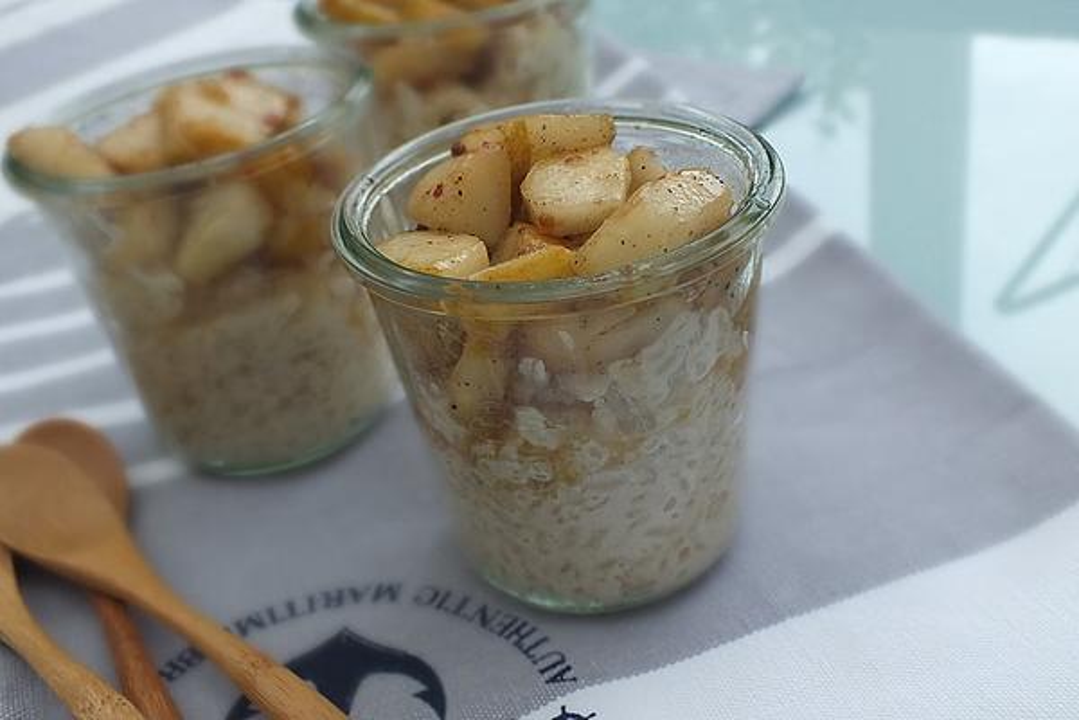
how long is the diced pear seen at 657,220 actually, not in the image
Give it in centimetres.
~3.2 cm
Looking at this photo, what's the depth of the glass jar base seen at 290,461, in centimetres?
~46.3 cm
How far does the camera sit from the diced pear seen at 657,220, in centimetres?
~35.5 cm
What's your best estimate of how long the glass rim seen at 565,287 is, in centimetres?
~9.0 cm
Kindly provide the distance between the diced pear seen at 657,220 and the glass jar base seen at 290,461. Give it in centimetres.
~14.6 cm
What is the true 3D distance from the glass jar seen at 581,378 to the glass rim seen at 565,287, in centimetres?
~2.1 cm
